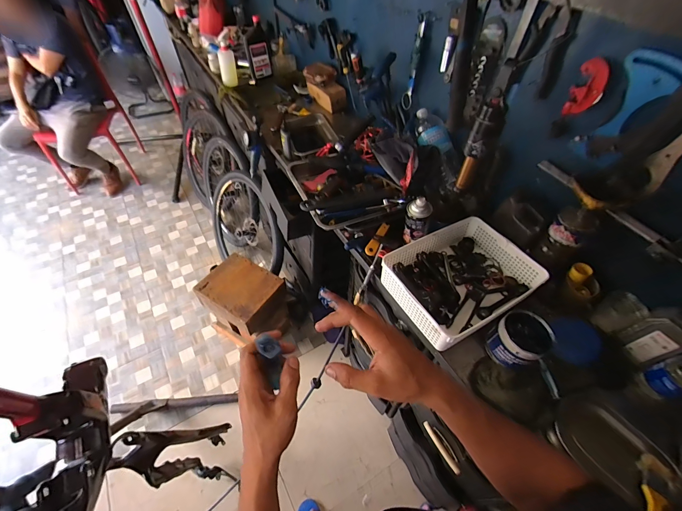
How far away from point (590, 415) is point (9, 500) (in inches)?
52.20

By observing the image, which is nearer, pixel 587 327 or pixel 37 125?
pixel 587 327

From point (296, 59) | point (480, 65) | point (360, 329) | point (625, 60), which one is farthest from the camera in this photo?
point (296, 59)

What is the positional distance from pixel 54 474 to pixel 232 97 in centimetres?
139.2

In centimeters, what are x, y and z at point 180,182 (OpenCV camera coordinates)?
(-121.8, -55.8, 236.6)

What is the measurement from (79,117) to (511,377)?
8.492ft

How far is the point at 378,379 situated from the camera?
0.348 metres

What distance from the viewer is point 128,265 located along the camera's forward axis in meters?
1.900

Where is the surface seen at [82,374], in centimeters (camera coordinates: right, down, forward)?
(-60.5, 27.8, 72.9)

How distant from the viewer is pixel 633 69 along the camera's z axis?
54.3 cm

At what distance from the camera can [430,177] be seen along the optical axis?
36.01 inches

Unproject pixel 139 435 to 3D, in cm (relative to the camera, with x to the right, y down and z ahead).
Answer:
(-50.7, 45.2, 78.3)

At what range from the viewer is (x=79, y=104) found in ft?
6.276

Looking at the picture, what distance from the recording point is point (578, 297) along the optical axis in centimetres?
73.9

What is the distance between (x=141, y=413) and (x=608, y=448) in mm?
1543

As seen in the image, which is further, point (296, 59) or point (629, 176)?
point (296, 59)

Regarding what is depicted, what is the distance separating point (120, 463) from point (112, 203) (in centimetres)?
199.4

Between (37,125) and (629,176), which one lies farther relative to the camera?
(37,125)

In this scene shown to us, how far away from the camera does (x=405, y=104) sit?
105.8 cm

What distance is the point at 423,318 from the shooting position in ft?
2.187

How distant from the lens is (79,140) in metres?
1.915

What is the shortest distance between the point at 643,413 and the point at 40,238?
2.925m

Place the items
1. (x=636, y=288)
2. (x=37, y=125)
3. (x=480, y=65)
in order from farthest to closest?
(x=37, y=125) → (x=480, y=65) → (x=636, y=288)
